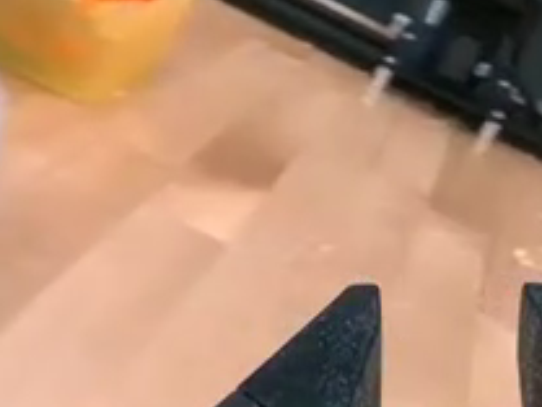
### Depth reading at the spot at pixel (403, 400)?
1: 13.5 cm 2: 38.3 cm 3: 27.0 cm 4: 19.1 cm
2

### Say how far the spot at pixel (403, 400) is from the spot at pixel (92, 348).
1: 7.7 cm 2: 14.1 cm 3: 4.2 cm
2

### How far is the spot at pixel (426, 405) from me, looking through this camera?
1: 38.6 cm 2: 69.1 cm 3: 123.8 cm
1

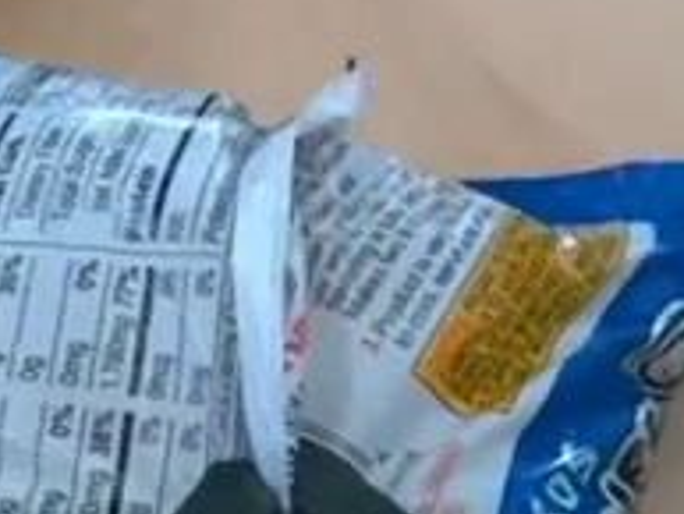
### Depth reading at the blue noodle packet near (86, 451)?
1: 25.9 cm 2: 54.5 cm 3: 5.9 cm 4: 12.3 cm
4

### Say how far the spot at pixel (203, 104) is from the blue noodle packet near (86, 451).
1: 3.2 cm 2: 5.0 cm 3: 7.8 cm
2

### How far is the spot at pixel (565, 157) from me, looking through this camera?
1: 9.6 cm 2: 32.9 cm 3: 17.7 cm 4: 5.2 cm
3

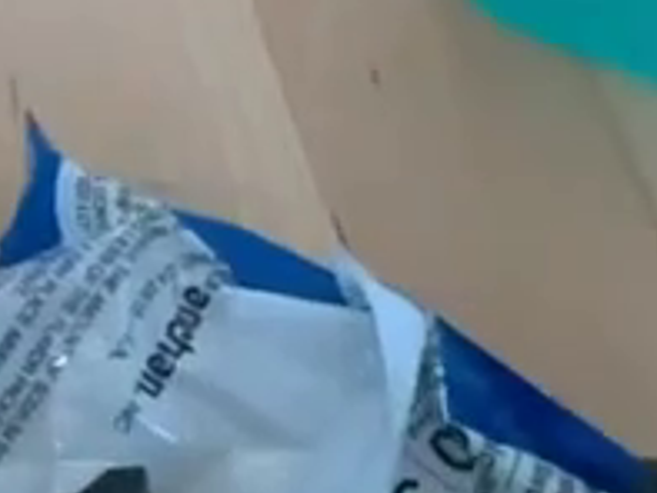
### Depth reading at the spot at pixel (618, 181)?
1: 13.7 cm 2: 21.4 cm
1

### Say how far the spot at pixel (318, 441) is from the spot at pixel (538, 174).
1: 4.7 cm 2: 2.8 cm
1

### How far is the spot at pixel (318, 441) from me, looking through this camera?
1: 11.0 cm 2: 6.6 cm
1

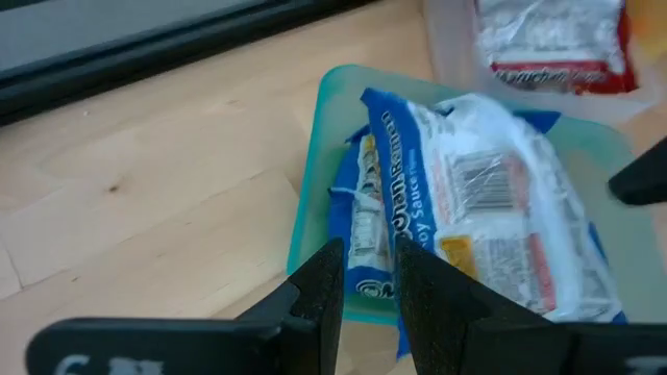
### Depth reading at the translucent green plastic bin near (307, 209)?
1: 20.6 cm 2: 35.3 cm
1

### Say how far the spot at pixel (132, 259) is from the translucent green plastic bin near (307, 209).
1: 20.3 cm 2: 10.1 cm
2

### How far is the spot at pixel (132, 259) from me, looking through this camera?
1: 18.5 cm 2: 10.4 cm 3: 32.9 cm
1

